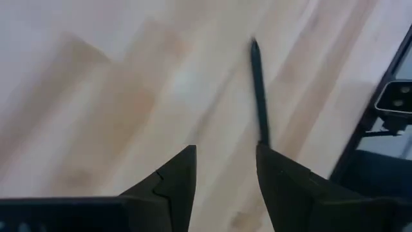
Shift the hand to face the black pen at (258, 90): how much over and up or down?
1) 4.1 cm to the right; 0.9 cm up
2) 4.1 cm to the left; 0.9 cm up
Answer: 1)
How far forward along the gripper's pointing direction does the black pen at (258, 90) sit relative to the gripper's fingertips?
1) 11.5 cm
2) 22.4 cm
Answer: 1)
